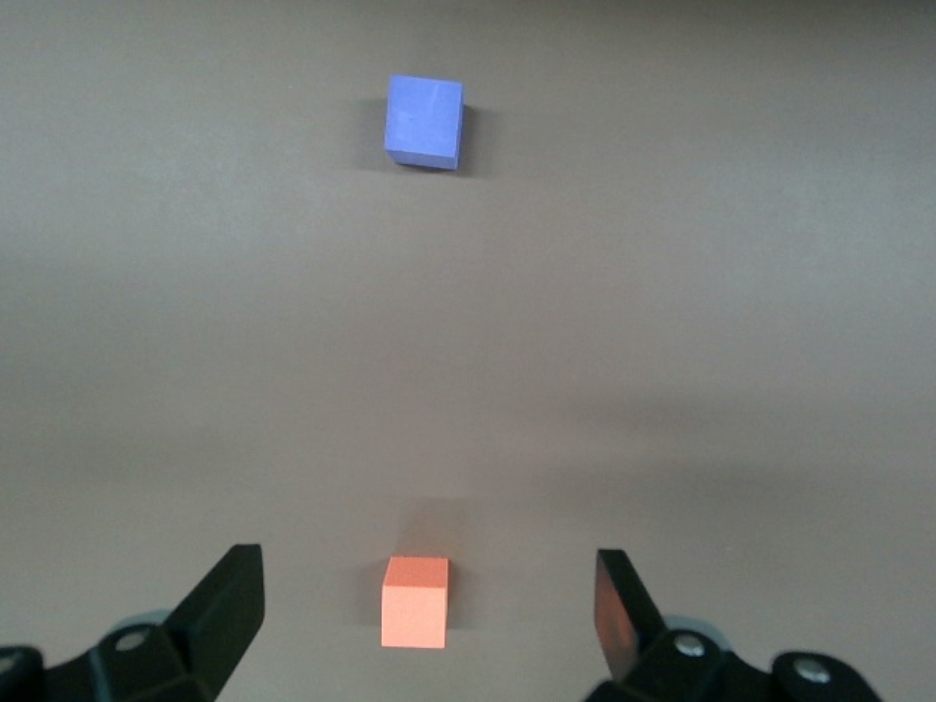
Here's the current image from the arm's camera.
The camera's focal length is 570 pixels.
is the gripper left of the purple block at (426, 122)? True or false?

False

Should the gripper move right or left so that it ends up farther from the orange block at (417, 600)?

Right

